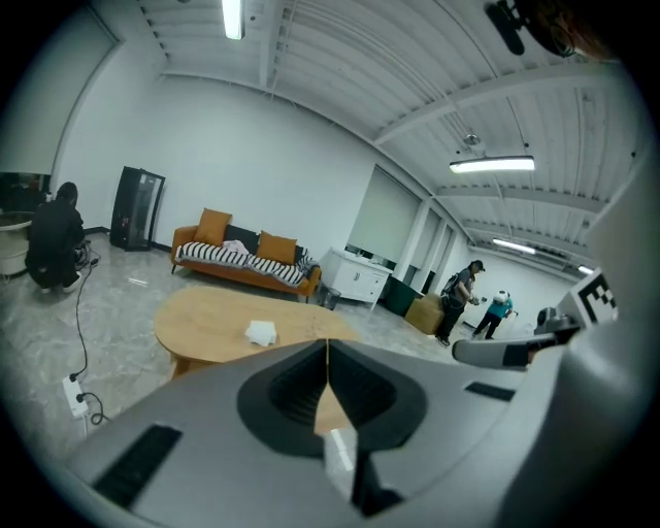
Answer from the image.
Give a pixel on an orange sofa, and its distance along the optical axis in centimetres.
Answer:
(235, 272), 151 centimetres
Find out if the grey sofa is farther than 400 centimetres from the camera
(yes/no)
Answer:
Grey sofa not visible
